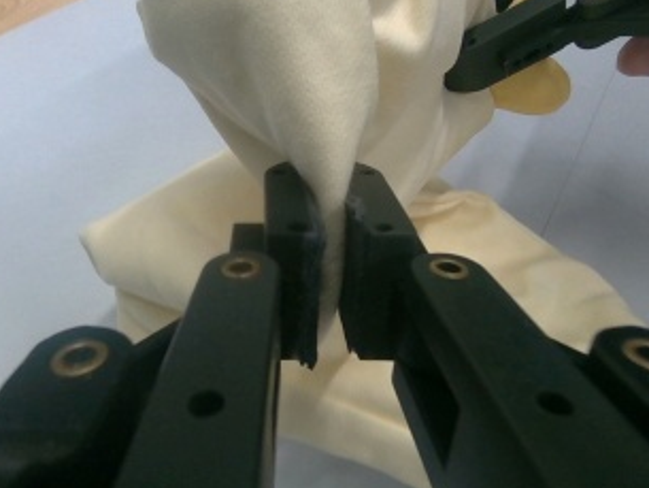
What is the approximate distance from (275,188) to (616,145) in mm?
283

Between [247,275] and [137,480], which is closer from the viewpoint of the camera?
[137,480]

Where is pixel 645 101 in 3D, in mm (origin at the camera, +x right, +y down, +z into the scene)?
(219, -98, 333)

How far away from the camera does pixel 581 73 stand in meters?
0.34

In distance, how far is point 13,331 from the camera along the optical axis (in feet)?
0.53

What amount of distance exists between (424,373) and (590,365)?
0.078ft

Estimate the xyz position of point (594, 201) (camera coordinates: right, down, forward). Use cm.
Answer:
(14.9, -2.4, 26.8)

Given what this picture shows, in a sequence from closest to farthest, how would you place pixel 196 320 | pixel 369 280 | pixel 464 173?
pixel 196 320 < pixel 369 280 < pixel 464 173

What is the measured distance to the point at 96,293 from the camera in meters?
0.18

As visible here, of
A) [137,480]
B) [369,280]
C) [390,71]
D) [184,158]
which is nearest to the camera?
[137,480]

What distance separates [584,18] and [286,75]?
0.11 meters

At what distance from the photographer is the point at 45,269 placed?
178 mm

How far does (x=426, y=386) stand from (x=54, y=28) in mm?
282

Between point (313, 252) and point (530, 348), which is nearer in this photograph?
point (530, 348)

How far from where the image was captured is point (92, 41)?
0.822ft

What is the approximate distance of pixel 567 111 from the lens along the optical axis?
30.8 centimetres

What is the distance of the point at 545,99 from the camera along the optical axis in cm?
18.5

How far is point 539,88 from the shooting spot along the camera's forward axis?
0.18 m

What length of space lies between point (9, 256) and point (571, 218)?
0.27 metres

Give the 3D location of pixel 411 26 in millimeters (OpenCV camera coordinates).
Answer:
(20, -51, 110)

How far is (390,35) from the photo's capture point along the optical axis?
4.26 inches

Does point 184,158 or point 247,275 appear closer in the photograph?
point 247,275
